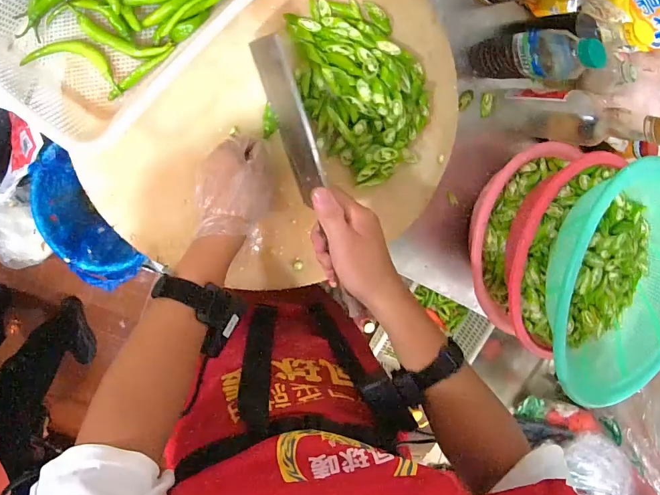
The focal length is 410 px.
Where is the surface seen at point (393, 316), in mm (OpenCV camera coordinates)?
(59, 62, 371)

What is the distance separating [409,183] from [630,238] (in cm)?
30.2

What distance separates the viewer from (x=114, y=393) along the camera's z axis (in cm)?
27.7

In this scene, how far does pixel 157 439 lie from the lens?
29.1 cm

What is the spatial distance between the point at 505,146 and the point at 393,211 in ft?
0.747

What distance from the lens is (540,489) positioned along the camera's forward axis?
0.247m

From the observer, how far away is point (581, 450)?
64.6 centimetres

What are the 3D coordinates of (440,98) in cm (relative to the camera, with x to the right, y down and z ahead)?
(14.6, -19.0, 49.2)

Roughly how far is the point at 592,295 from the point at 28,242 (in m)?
1.424

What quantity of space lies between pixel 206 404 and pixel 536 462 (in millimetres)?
335

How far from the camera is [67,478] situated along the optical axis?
22.3cm

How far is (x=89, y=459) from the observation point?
0.236m

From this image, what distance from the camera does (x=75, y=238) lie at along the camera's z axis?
0.902 meters

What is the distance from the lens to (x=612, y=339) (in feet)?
1.479

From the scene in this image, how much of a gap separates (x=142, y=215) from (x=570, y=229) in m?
0.463

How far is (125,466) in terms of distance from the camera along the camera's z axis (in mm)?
244

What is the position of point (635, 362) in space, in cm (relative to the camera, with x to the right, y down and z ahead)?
(41.1, 13.2, 41.6)

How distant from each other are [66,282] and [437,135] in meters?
1.390
